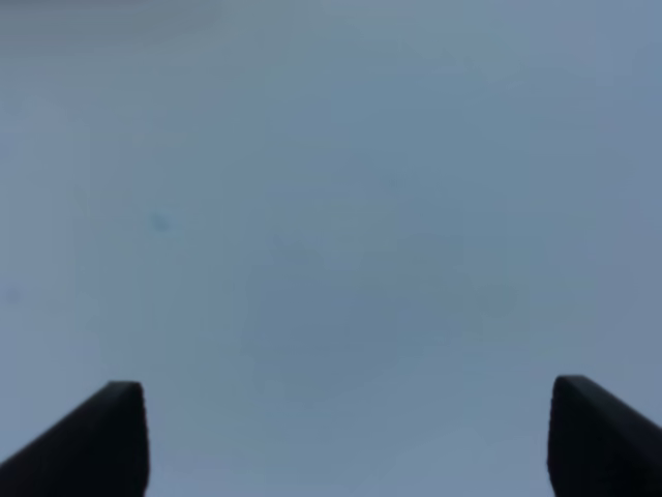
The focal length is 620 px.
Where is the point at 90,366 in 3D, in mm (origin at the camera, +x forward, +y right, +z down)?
(343, -130, 62)

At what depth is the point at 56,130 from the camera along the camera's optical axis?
0.34 meters

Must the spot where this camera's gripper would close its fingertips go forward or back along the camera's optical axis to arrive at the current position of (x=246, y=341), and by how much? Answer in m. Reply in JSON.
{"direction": "forward", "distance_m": 0.233}

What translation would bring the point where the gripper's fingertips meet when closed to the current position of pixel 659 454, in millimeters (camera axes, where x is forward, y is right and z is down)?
(-32, 41, -3)

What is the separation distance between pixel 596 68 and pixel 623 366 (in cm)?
18.0

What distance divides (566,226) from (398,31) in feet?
0.50

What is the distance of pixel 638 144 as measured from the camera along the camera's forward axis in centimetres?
38.5

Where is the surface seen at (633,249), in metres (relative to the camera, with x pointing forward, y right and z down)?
(0.381, 0.185, -0.002)

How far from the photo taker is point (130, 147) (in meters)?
0.35

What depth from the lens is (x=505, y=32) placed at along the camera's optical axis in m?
0.38

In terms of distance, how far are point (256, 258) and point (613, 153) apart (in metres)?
0.23

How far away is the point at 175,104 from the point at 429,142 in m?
0.15

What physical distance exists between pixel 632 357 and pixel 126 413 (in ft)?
1.14

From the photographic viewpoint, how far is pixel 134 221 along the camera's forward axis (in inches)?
13.71

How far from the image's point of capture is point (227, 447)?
34.9 centimetres

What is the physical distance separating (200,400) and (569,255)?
23.2 centimetres

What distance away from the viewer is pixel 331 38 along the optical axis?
1.196ft

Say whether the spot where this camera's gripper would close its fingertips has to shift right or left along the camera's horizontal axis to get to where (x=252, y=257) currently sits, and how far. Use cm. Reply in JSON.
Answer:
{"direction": "left", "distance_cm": 4.8}

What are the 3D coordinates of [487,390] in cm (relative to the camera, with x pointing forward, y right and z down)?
(36.7, 9.3, 8.1)

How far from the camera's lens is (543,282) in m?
0.37

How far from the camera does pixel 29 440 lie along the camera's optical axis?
337 mm

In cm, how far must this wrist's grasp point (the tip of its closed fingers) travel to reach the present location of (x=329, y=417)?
24.5
